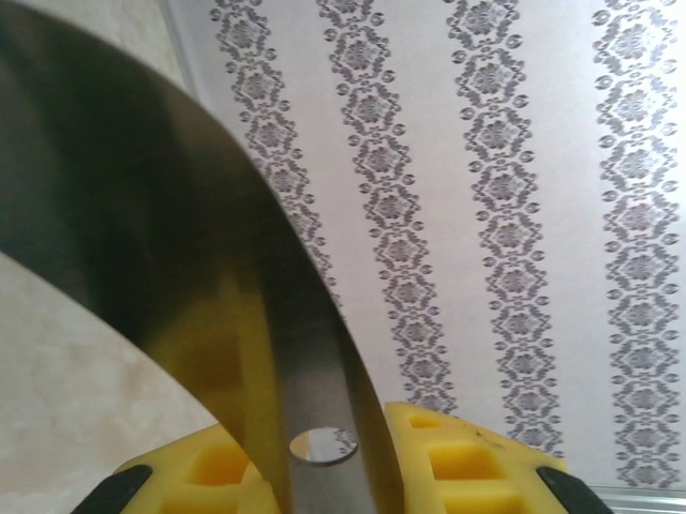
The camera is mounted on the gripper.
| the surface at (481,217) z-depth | 50.6 centimetres |
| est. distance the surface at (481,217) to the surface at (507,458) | 47.0 centimetres |
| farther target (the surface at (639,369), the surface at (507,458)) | The surface at (639,369) |
